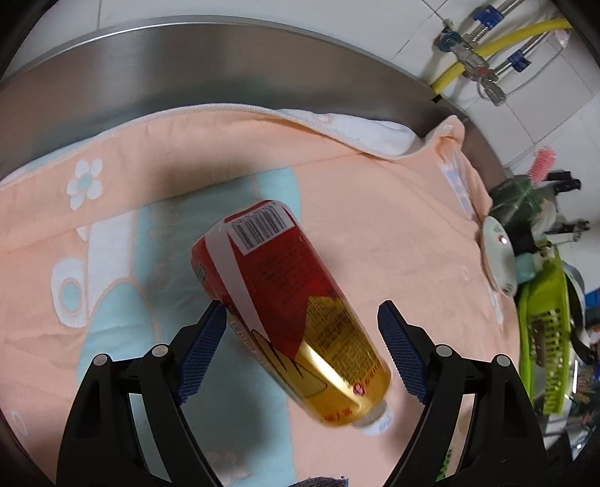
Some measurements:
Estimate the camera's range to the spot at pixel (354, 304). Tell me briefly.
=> Roughly 20.1 cm from the viewpoint.
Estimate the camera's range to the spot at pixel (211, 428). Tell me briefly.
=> Roughly 11.6 cm from the viewpoint.
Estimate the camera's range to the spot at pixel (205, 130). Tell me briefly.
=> Roughly 17.0 cm from the viewpoint.
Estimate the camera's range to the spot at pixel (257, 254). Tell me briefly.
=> Roughly 11.1 cm from the viewpoint.
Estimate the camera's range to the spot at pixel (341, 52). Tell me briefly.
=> Roughly 17.4 cm from the viewpoint.
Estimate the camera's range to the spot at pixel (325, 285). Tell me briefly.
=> Roughly 12.3 cm from the viewpoint.
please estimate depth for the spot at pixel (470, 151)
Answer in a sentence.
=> I'd say 40.1 cm.
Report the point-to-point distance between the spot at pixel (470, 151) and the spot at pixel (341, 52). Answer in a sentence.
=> The distance is about 41.7 cm.
